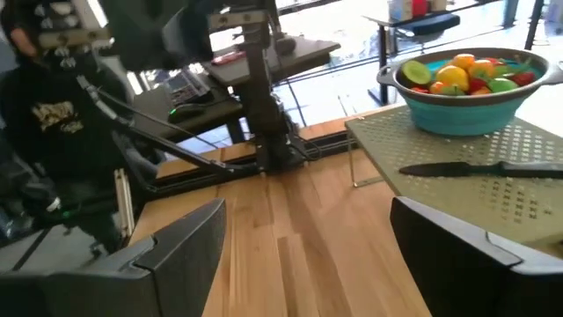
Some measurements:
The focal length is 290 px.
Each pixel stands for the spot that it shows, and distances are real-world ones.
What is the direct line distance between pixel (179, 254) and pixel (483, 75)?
Straight line: 45.4 cm.
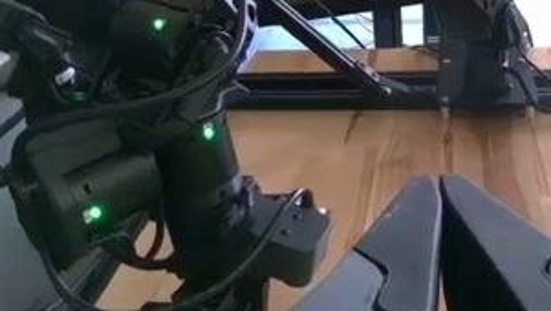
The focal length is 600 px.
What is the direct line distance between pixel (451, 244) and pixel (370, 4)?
Straight line: 95.5 cm.
